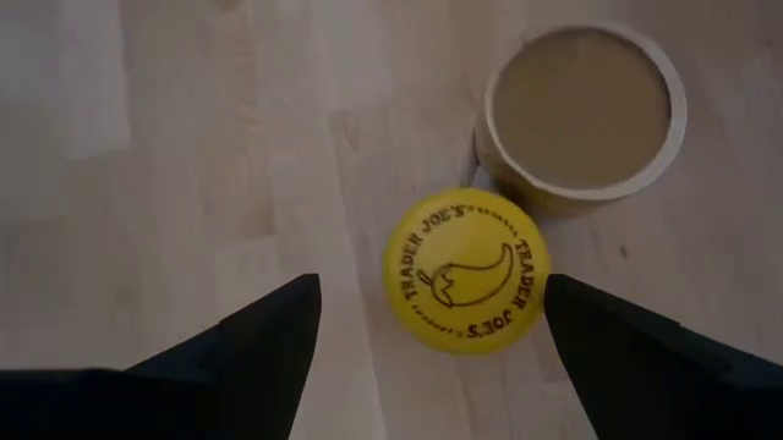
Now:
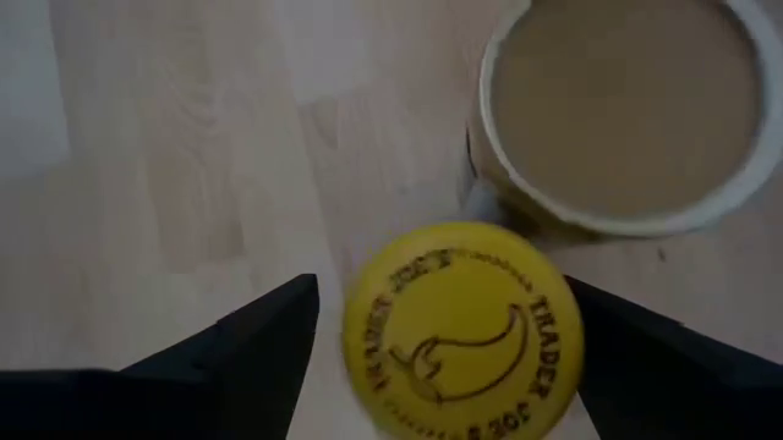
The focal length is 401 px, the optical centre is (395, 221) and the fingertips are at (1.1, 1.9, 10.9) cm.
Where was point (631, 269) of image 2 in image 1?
[600, 260]
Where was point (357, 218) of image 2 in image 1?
[375, 207]
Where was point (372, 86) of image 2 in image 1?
[391, 100]
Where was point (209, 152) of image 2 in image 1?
[252, 147]
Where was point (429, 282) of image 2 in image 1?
[448, 226]
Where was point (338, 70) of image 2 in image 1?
[363, 87]
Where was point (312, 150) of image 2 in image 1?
[338, 151]
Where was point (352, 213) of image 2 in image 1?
[371, 203]
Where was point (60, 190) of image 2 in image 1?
[119, 172]
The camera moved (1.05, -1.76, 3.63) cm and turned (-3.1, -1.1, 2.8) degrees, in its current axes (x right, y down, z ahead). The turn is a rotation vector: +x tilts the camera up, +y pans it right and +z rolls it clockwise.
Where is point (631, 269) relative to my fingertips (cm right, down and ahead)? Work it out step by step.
Same point in image 1: (600, 260)
Lens distortion: small
Corrected for the turn = (600, 260) rotated by (3.1, 1.1, -2.8) degrees = (610, 228)
Parallax in y = 228 − 269 = -41 px
Pixels from centre = 228 − 221 = 7 px
Depth = (focal length × move down − pixels from centre × move ahead) / parallax = (401 × (-1.76) − 7 × 3.63) / (-41) = (-705.76 − 25.41) / (-41) = -731.17 / (-41) = 17.8 cm
Right of the camera = (x − centre x) × depth / focal length = (631 − 395) × 17.8 / 401 = 10.5 cm
Down from the camera = (y − centre y) × depth / focal length = (269 − 221) × 17.8 / 401 = 2.1 cm
Offset = (right, down, depth) − fingertips = (10.5, 2.1, 17.8) − (1.1, 1.9, 10.9) = (9.4, 0.2, 6.9) cm
Would closing now pinch that exact spot? no
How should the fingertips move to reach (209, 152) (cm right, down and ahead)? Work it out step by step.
Same point in image 1: (252, 147)
Lens distortion: small
Corrected for the turn = (252, 147) rotated by (3.1, 1.1, -2.8) degrees = (255, 132)
Parallax in x = 255 − 209 = 46 px
Pixels from centre = 255 − 395 = -140 px
Depth = (focal length × move right − pixels from centre × move ahead) / parallax = (401 × 1.05 − (-140) × 3.63) / 46 = (421.05 − (-508.2)) / 46 = 929.25 / 46 = 20.2 cm
Right of the camera = (x − centre x) × depth / focal length = (209 − 395) × 20.2 / 401 = -9.4 cm
Down from the camera = (y − centre y) × depth / focal length = (152 − 221) × 20.2 / 401 = -3.5 cm
Offset = (right, down, depth) − fingertips = (-9.4, -3.5, 20.2) − (1.1, 1.9, 10.9) = (-10.5, -5.4, 9.3) cm
Would closing now pinch that exact spot? no
